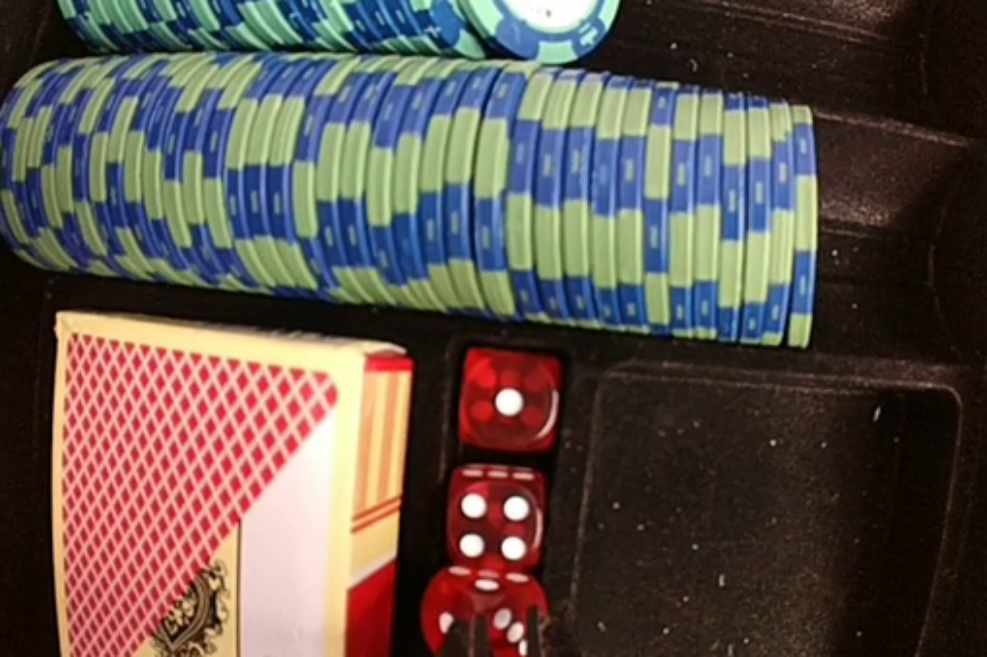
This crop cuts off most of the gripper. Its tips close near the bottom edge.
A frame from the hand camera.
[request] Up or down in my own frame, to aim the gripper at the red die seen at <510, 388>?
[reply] up
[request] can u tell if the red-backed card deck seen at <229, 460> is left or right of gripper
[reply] left
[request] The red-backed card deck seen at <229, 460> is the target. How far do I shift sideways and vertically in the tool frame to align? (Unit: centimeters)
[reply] left by 4.2 centimeters; up by 2.6 centimeters
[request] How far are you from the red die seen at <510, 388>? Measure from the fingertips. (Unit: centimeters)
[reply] 4.0 centimeters
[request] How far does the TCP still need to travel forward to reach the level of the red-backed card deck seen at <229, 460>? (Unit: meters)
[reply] 0.011 meters
